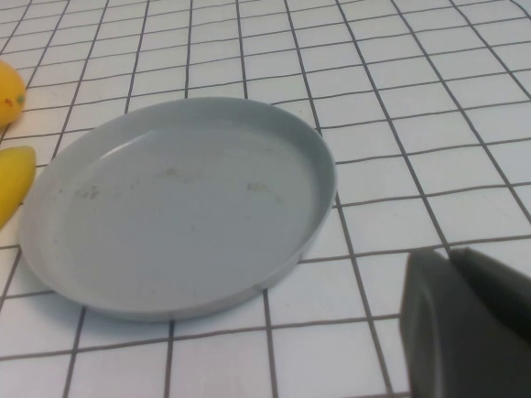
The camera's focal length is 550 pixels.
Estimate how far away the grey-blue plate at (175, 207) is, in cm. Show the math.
Actual size: about 18.9 cm
Opposite edges: (20, 231), (335, 188)
Size in the image = sqrt((335 - 20)^2 + (231 - 188)^2) = 318 px
Distance from the camera = focal length * actual size / size in the image = 550 * 18.9 / 318 = 32.7 cm
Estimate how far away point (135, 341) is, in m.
0.28
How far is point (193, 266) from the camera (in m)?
0.31
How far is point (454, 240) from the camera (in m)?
0.31
